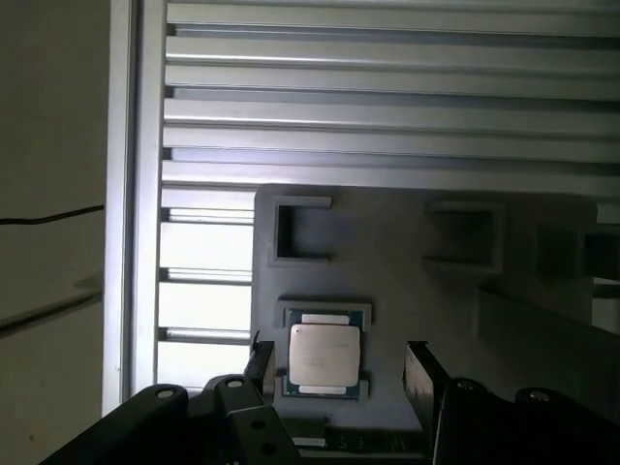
The z-distance from the camera to the cpu at 326,356 is twenty-three centimetres.
The distance between the lens and the surface at 397,40 is twenty-four centimetres.
The surface at 89,260 has a depth from the camera of one hundred ten centimetres.
